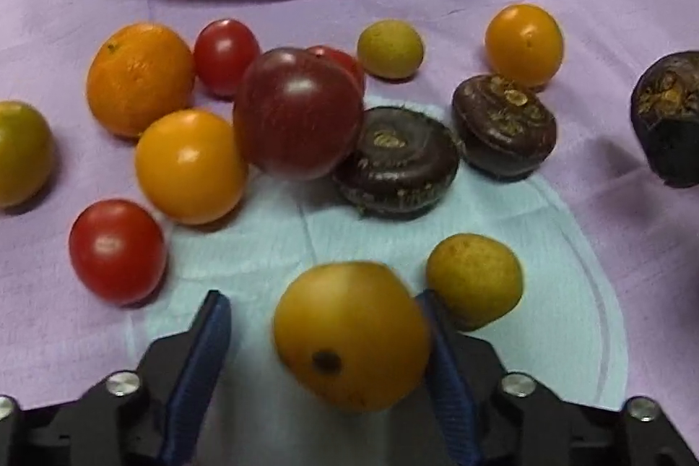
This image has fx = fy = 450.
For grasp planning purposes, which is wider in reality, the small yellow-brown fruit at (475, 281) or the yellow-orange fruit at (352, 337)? The yellow-orange fruit.
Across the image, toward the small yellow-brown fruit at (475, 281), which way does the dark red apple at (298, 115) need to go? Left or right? Right.
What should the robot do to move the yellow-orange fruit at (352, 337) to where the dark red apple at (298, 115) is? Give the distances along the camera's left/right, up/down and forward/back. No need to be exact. 12 mm to the left / 50 mm up / 21 mm forward.
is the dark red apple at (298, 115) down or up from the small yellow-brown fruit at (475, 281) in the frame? Up.
